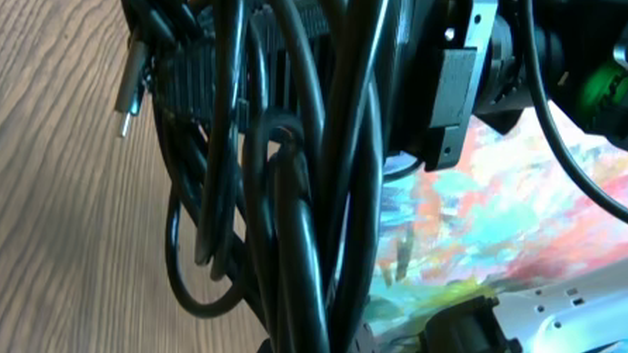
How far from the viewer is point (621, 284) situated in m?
0.37

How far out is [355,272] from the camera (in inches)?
3.17

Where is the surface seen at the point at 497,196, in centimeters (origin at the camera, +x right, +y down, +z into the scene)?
(48.3, 5.3, 119.9)

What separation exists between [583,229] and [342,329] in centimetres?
151.9

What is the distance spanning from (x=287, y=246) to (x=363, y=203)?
0.050ft

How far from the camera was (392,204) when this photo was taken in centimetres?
115.5

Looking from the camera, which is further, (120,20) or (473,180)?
(473,180)

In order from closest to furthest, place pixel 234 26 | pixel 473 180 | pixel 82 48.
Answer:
pixel 234 26 < pixel 82 48 < pixel 473 180

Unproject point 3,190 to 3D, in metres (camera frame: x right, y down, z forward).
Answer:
(-0.166, 0.008, 0.243)

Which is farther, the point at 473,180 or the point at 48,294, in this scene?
the point at 473,180

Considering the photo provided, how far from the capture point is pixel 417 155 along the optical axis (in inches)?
6.71

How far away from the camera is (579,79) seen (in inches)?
8.85

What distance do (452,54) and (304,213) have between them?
97mm

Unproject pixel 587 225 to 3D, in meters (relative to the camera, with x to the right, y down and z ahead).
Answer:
(0.817, 0.147, 1.348)

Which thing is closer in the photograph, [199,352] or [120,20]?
[199,352]

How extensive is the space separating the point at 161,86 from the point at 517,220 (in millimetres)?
1310

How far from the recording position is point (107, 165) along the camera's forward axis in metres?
0.33

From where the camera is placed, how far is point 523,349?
37.1cm

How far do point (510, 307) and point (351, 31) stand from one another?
1.281ft

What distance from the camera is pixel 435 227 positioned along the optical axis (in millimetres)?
1249

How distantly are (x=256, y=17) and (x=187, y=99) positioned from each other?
0.03 m

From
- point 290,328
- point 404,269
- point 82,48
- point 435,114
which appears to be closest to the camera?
point 290,328

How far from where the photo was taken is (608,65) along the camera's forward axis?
0.21 meters
